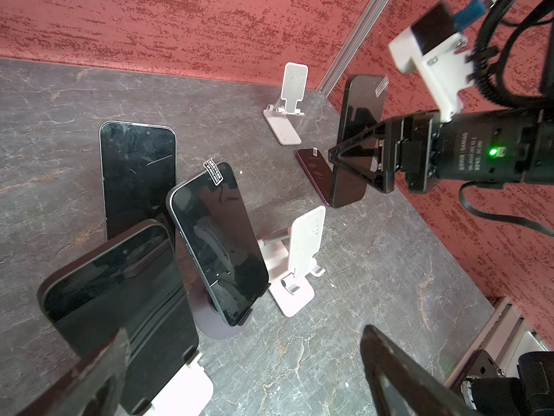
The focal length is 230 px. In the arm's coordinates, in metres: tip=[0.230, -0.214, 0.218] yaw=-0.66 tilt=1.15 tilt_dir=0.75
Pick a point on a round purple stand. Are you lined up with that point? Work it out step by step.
Round purple stand: at (214, 324)
Going straight down, the gripper lands at: (175, 378)
Gap right in the image ~ 0.039 m
Gap up in the image ~ 0.053 m
Image right, in the arm's axes = (cos(yaw), sin(yaw)) = (cos(-0.66), sin(-0.66)) = (0.790, -0.613)
Image up, in the arm's axes = (-sin(yaw), cos(yaw)) = (0.613, 0.790)
Move = gap right * image right + gap up * image up = 0.039 * (0.790, -0.613) + 0.053 * (0.613, 0.790) = (0.063, 0.018) m
New position = tip + move = (0.230, -0.214) + (0.063, 0.018) = (0.293, -0.196) m
Length of the move = sqrt(0.063**2 + 0.018**2) = 0.066 m
Lined up (within 0.02 m)? 0.066 >= 0.02, so no
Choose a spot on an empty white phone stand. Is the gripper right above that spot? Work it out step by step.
Empty white phone stand: at (298, 259)
Going straight down, the gripper lands at: (175, 378)
Gap right in the image ~ 0.123 m
Gap up in the image ~ 0.113 m
Image right, in the arm's axes = (cos(yaw), sin(yaw)) = (cos(-0.66), sin(-0.66)) = (0.790, -0.613)
Image up, in the arm's axes = (-sin(yaw), cos(yaw)) = (0.613, 0.790)
Move = gap right * image right + gap up * image up = 0.123 * (0.790, -0.613) + 0.113 * (0.613, 0.790) = (0.166, 0.014) m
New position = tip + move = (0.230, -0.214) + (0.166, 0.014) = (0.396, -0.200) m
Length of the move = sqrt(0.166**2 + 0.014**2) = 0.167 m
Lined up (within 0.02 m)? 0.167 >= 0.02, so no
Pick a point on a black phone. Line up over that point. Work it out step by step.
Black phone: at (350, 185)
Going straight down, the gripper lands at: (175, 378)
Gap right in the image ~ 0.174 m
Gap up in the image ~ 0.190 m
Image right, in the arm's axes = (cos(yaw), sin(yaw)) = (cos(-0.66), sin(-0.66)) = (0.790, -0.613)
Image up, in the arm's axes = (-sin(yaw), cos(yaw)) = (0.613, 0.790)
Move = gap right * image right + gap up * image up = 0.174 * (0.790, -0.613) + 0.190 * (0.613, 0.790) = (0.254, 0.043) m
New position = tip + move = (0.230, -0.214) + (0.254, 0.043) = (0.484, -0.171) m
Length of the move = sqrt(0.254**2 + 0.043**2) = 0.258 m
Lined up before the move (within 0.02 m)? 0.258 >= 0.02, so no
